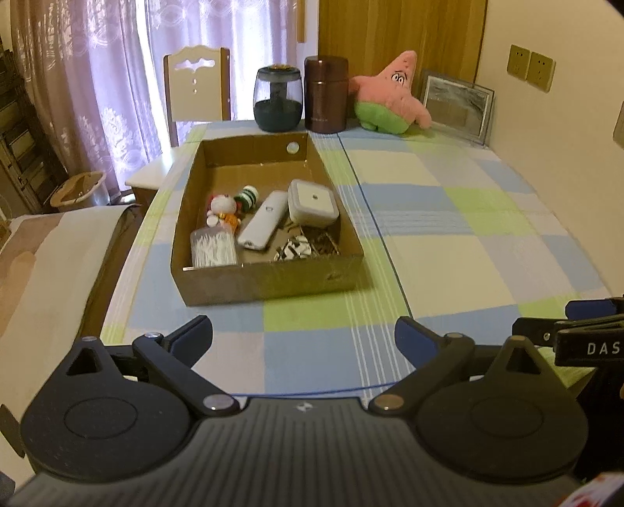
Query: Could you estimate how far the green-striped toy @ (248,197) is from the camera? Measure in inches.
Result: Somewhere near 17.3 in.
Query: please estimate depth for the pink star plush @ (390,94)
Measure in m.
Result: The depth is 0.614 m.
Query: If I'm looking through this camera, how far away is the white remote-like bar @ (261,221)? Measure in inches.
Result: Depth: 16.1 in.
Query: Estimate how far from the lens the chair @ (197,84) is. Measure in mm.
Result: Estimated at 1144 mm.
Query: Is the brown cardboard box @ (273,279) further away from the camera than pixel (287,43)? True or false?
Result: false
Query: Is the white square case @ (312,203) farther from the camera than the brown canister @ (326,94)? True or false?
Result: false
